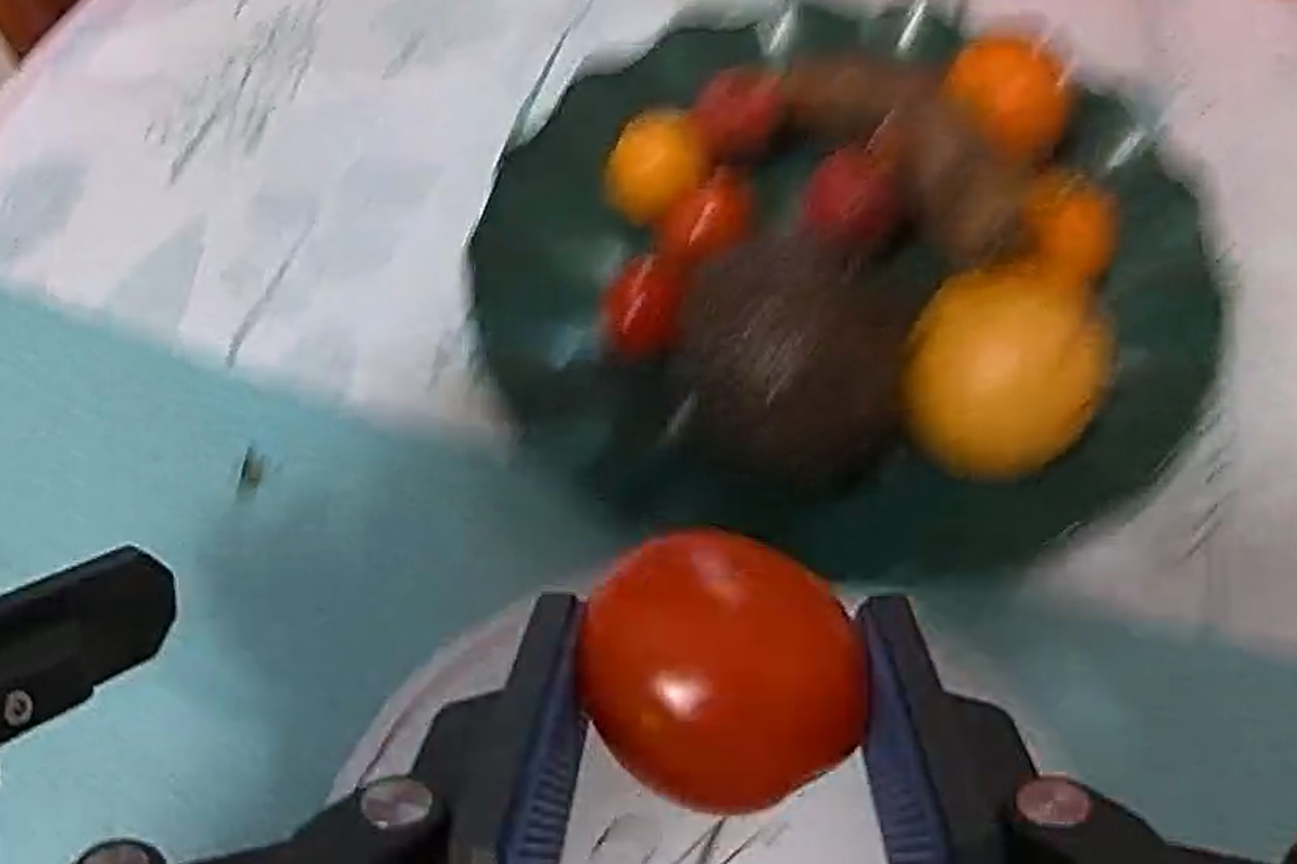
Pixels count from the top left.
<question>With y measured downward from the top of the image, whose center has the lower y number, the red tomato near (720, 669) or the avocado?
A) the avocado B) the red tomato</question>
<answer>A</answer>
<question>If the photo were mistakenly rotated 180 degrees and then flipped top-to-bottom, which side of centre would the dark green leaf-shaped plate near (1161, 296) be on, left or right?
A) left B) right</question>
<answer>A</answer>
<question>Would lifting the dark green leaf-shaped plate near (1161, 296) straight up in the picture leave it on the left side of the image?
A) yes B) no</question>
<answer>B</answer>
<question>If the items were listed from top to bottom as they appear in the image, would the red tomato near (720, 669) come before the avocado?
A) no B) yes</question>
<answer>A</answer>
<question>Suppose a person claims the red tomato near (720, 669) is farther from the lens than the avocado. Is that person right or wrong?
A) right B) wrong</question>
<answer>B</answer>
